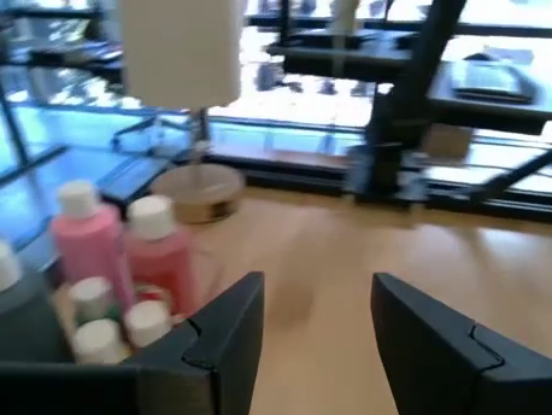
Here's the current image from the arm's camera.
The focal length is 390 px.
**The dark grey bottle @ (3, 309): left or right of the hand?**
Left.

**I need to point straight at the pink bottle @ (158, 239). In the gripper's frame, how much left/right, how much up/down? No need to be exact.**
Left by 0.10 meters, down by 0.05 meters.

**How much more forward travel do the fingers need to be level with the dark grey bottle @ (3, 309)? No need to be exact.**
0.10 meters.

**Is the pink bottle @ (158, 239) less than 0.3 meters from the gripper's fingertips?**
Yes.

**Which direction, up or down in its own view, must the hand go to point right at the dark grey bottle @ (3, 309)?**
Down.

